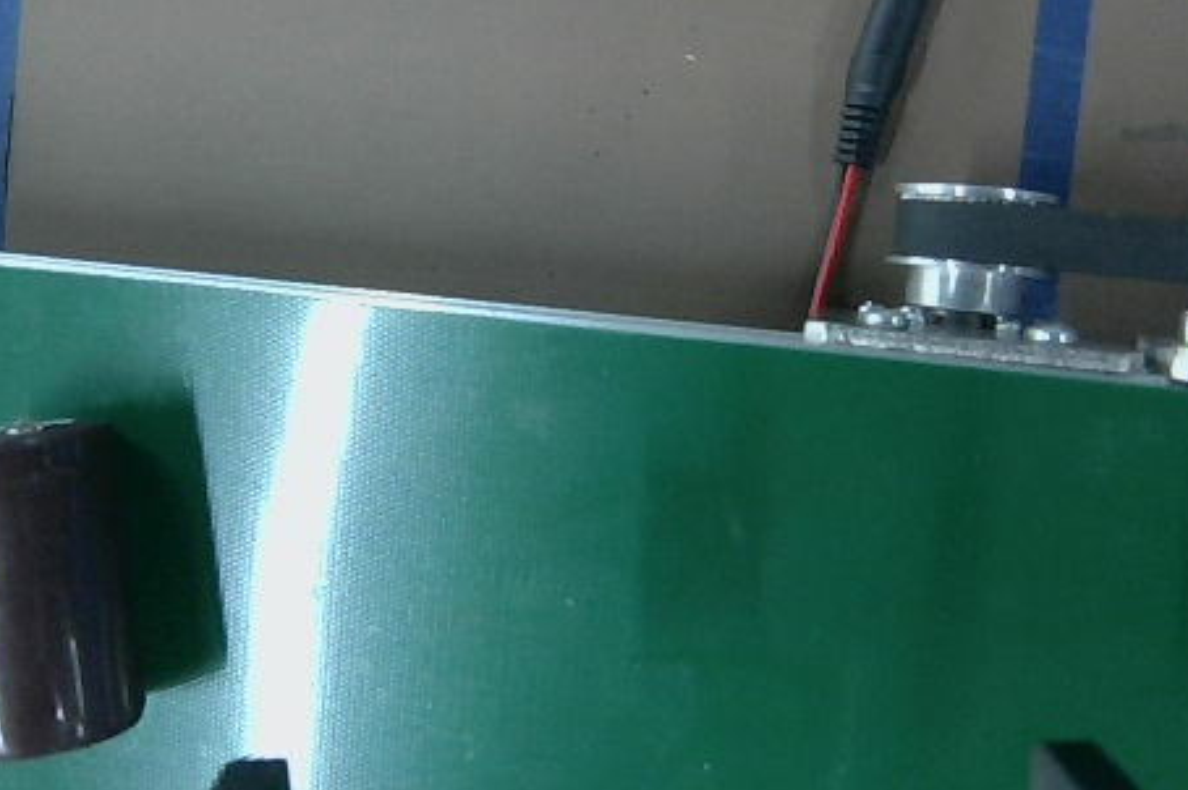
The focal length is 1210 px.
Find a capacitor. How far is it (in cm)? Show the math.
Pixel: (19, 498)
Endpoints: (13, 423), (51, 751)
Span in pixels = √((51 − 13)² + (751 − 423)²) = 330 px
Physical span ≈ 5.7 cm
Distance from the camera = focal length × physical span ÷ span in pixels = 1210 × 5.7 ÷ 330 = 20.9 cm
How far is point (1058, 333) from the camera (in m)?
0.189
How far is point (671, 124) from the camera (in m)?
0.258
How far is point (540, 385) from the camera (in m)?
0.204
